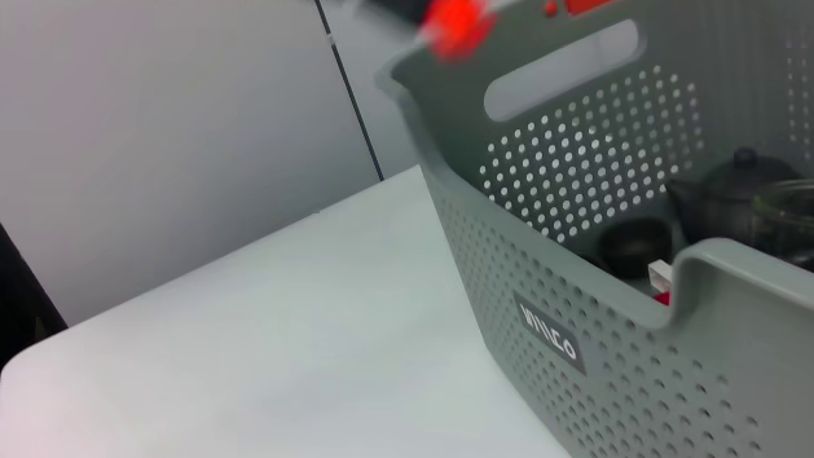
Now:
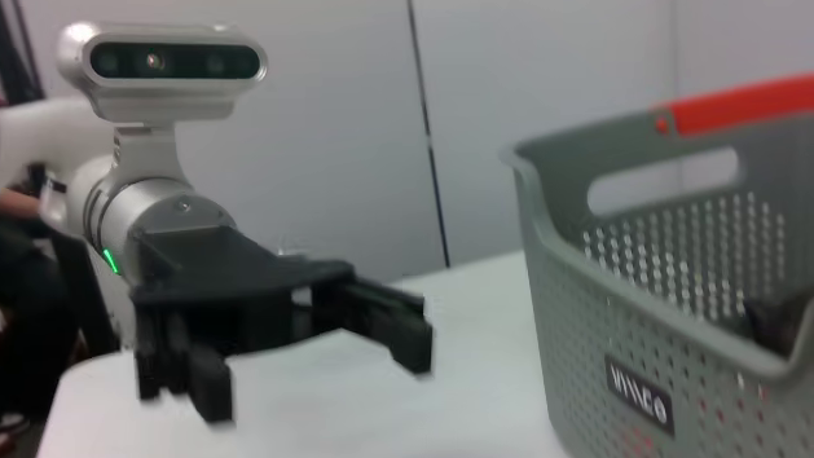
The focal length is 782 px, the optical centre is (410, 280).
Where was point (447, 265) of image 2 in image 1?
[377, 175]
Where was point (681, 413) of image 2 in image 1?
[588, 354]
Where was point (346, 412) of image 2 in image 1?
[284, 366]
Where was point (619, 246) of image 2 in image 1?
[527, 150]
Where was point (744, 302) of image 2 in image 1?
[665, 182]
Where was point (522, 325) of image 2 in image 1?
hidden
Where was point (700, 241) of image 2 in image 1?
[611, 127]
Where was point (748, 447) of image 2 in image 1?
[653, 390]
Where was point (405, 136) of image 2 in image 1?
[304, 47]
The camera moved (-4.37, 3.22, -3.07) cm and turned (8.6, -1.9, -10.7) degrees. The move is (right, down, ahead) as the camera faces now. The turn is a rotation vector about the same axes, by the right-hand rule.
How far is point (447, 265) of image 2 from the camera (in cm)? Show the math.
Match in image 1: (377, 175)
Lens distortion: small
Without the rotation = (377, 175) rotated by (-8.6, 1.9, 10.7) degrees = (412, 291)
Parallax in x = 412 - 447 = -35 px
Pixels from centre = 412 - 410 = 2 px
Depth = (focal length * move right - pixels from centre * move ahead) / parallax = (782 * (-4.37) - 2 * (-3.07)) / (-35) = (-3417.34 - (-6.14)) / (-35) = -3411.2 / (-35) = 97.5 cm
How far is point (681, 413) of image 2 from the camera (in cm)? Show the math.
Match in image 1: (588, 354)
Lens distortion: small
Without the rotation = (588, 354) rotated by (-8.6, 1.9, 10.7) degrees = (592, 511)
Parallax in y = 511 - 413 = 98 px
Pixels from centre = 511 - 280 = 231 px
Depth = (focal length * move down - pixels from centre * move ahead) / parallax = (782 * 3.22 - 231 * (-3.07)) / 98 = (2518.04 - (-709.17)) / 98 = 3227.21 / 98 = 32.9 cm
